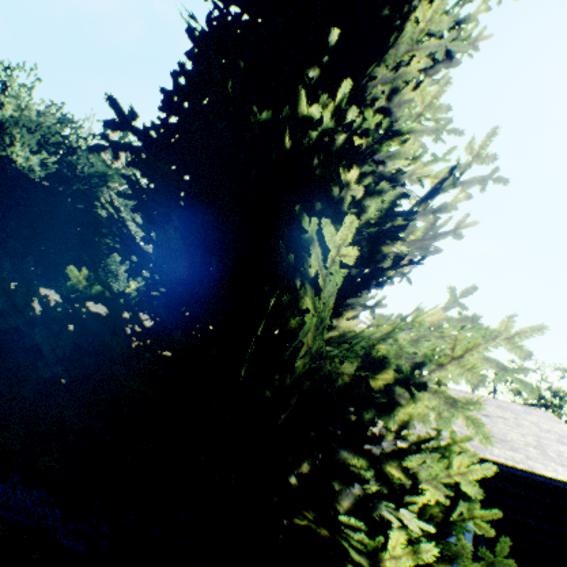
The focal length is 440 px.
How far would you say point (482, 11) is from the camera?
980cm

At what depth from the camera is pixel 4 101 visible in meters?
26.6

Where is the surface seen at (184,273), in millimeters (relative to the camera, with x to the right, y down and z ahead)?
(-1719, -182, 7387)

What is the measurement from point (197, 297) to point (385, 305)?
4219mm

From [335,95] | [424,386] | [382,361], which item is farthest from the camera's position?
[335,95]

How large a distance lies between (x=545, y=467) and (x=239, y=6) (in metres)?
11.0

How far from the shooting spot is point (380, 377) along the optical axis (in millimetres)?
4969

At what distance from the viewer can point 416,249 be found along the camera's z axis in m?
8.84

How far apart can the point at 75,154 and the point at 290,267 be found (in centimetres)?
3176

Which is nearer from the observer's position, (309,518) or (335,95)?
(309,518)

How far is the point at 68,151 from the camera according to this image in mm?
29241

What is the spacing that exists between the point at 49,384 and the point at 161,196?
153 inches

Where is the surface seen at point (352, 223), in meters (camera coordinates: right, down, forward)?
(0.64, -0.57, 4.07)

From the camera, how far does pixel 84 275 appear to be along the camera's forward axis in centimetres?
939

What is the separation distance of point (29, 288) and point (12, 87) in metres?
29.5

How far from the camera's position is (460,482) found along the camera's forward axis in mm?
6273

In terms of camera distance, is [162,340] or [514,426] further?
[514,426]

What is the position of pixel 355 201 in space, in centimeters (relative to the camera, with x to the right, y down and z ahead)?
(116, -135, 710)

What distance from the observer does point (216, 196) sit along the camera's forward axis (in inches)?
257

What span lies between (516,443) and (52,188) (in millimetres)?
30656

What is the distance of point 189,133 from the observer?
6185 mm

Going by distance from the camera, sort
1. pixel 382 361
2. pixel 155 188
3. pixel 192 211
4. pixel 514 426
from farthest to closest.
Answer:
pixel 514 426
pixel 155 188
pixel 192 211
pixel 382 361

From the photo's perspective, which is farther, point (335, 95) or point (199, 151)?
point (335, 95)
